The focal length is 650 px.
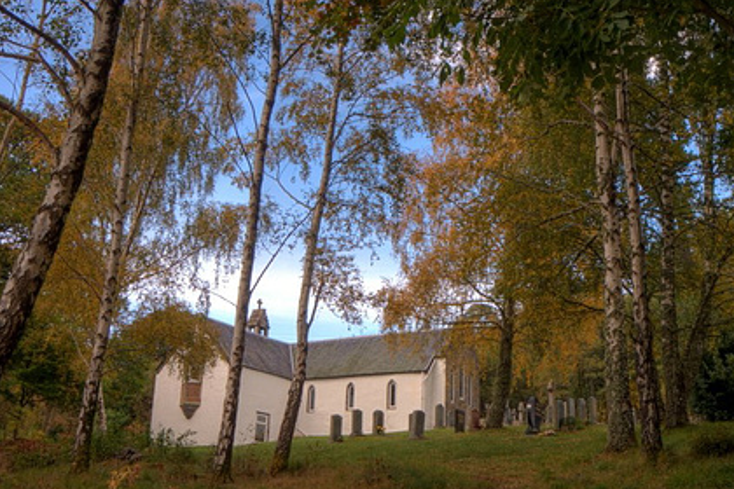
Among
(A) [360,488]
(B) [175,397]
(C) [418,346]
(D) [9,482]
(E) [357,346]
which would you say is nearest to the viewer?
(A) [360,488]

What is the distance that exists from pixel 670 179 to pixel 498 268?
14.0 feet

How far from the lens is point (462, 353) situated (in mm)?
27294

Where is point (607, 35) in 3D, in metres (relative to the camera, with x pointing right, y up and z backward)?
(1.94, 1.69, -5.36)

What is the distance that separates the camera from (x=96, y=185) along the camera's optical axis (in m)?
17.1

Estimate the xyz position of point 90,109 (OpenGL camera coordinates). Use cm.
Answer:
(-328, 160, -753)

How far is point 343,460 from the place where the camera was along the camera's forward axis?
1599 centimetres

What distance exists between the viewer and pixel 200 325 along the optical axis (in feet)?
74.0

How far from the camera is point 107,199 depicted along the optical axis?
17.1 m

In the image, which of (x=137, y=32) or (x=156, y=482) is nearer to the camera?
(x=156, y=482)

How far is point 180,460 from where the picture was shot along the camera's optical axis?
1502cm

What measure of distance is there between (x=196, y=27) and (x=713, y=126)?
471 inches

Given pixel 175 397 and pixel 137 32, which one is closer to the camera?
pixel 137 32

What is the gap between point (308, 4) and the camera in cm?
790

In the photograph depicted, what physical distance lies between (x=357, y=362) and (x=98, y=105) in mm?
40603

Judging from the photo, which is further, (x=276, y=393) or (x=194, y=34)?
(x=276, y=393)

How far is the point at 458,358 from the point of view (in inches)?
1063

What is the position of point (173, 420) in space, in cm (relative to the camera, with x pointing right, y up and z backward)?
(-1191, -1080, -3972)

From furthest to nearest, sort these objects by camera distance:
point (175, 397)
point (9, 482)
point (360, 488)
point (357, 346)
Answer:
1. point (357, 346)
2. point (175, 397)
3. point (9, 482)
4. point (360, 488)

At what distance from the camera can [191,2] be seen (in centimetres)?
1380

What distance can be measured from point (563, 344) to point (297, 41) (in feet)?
52.6

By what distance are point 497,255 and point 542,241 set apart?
41.9 inches

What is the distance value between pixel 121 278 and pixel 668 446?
1542cm
